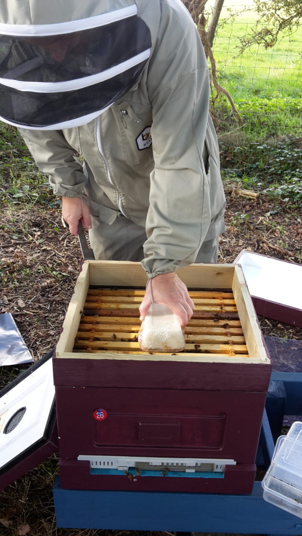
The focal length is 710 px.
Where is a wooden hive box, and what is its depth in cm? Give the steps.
Pixel: (160, 389)
Endpoints: (139, 264), (166, 490)
Size in pixels = √((166 - 139)² + (490 - 264)²) = 228 px
Real size ≈ 51.7 cm
Depth = focal length × real size / size in pixels = 710 × 51.7 / 228 = 161.0 cm
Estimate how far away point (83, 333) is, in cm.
174.3
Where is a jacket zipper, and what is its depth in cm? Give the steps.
Pixel: (107, 166)
Endpoints: (96, 119), (125, 216)
Size in pixels = √((125 - 96)² + (216 - 119)²) = 101 px
Real size ≈ 25.9 cm
Depth = focal length × real size / size in pixels = 710 × 25.9 / 101 = 182.1 cm
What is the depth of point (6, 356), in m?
2.526
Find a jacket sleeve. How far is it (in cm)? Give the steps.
Pixel: (176, 148)
Endpoints: (172, 270), (181, 8)
Size in pixels = √((181 - 172)² + (270 - 8)²) = 262 px
Real size ≈ 60.6 cm
Depth = focal length × real size / size in pixels = 710 × 60.6 / 262 = 164.2 cm
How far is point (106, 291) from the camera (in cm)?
194.1
